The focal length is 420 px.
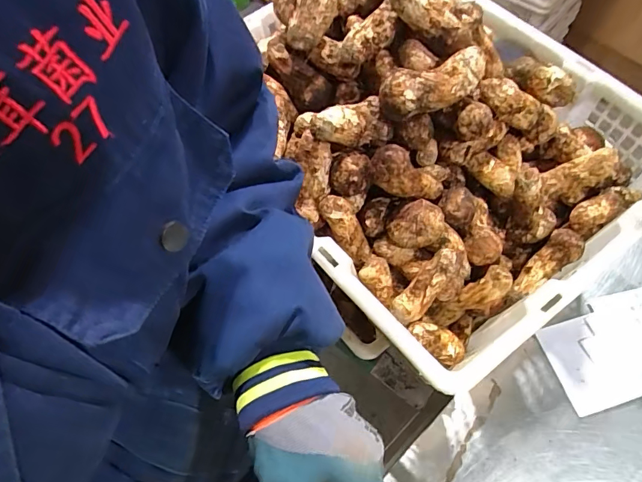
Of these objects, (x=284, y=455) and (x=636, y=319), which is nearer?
(x=284, y=455)

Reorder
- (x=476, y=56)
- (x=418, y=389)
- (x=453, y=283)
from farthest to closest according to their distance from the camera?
(x=418, y=389) > (x=453, y=283) > (x=476, y=56)

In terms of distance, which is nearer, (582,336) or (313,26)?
(313,26)

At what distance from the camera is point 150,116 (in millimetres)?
175

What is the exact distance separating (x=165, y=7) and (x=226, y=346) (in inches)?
7.21

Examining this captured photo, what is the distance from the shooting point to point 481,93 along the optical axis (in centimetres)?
40.3

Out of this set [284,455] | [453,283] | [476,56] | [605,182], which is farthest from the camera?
[605,182]

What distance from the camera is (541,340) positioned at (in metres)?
0.51

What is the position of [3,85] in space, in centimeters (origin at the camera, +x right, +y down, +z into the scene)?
(-9.5, -4.6, 13.4)

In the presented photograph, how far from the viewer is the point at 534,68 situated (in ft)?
1.49

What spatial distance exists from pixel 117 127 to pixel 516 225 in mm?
380

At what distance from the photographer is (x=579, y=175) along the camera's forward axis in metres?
0.41

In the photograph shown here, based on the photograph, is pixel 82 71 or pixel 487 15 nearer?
pixel 82 71

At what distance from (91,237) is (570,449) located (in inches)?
20.33

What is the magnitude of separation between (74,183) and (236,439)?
0.35m

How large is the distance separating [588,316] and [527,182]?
254mm

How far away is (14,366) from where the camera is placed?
0.465ft

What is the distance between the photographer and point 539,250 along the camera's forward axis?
0.42m

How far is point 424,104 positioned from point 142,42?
0.845 feet

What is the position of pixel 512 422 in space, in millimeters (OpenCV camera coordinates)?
(220, 208, 467)

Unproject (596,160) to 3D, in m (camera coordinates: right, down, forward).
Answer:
(0.263, -0.076, 0.396)

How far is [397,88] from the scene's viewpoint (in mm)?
364

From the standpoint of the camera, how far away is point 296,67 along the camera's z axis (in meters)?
0.46
